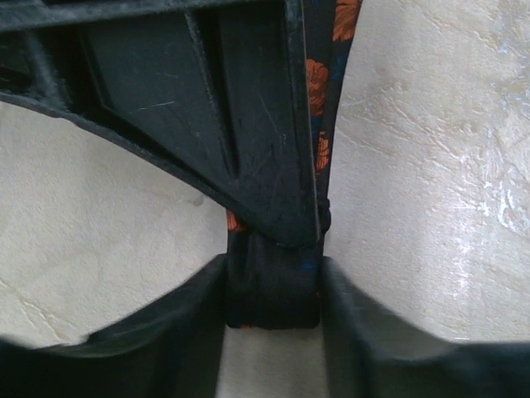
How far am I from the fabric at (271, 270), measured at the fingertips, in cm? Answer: 1.9cm
